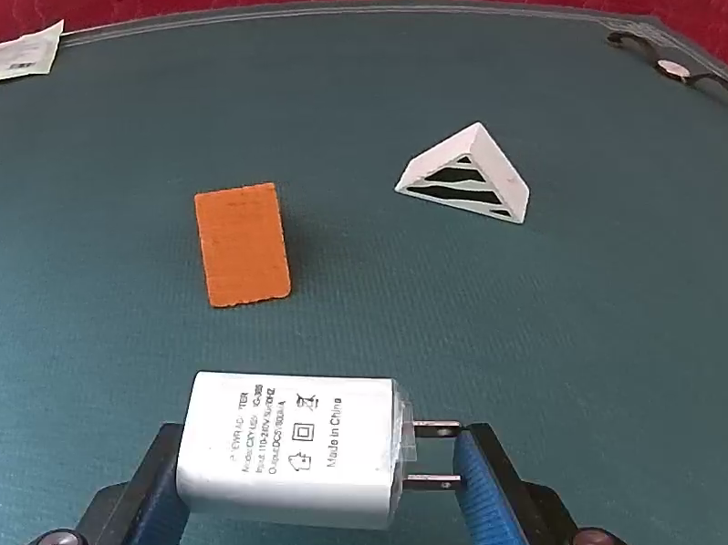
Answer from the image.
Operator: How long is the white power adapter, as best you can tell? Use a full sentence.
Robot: The actual length of the white power adapter is close to 1.8 inches.
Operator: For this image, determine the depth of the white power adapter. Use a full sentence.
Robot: The distance between the lens and the white power adapter is 4.0 inches.
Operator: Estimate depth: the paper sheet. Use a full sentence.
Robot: From where the picture was taken, the paper sheet is about 15.1 inches away.
